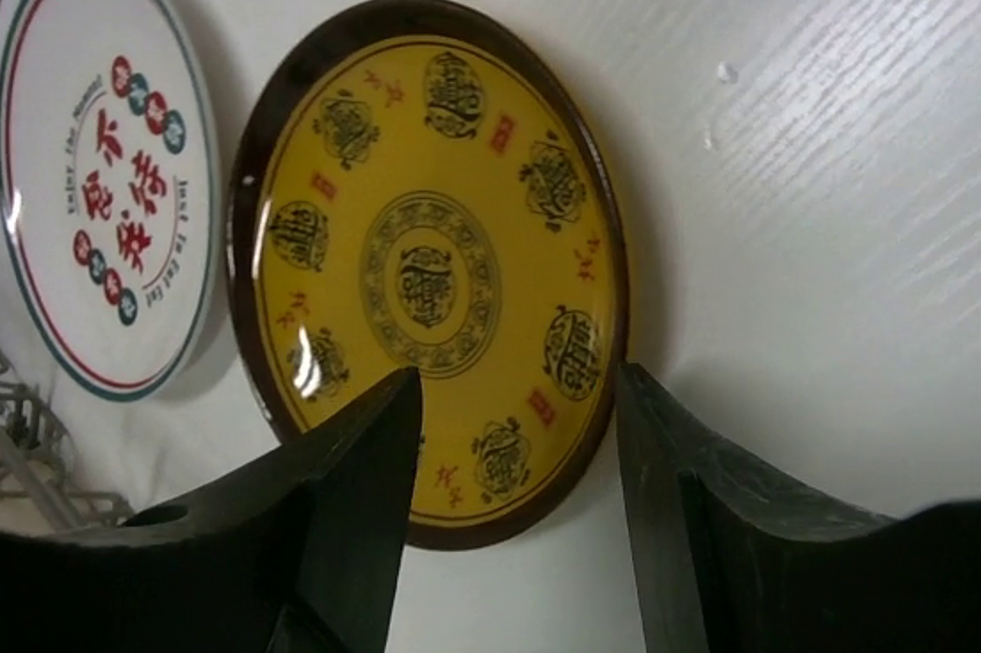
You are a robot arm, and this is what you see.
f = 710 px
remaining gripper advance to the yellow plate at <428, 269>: 5.2 cm
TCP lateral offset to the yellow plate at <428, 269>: Left: 2.7 cm
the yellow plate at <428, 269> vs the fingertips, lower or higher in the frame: Higher
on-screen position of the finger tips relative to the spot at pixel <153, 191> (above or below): Below
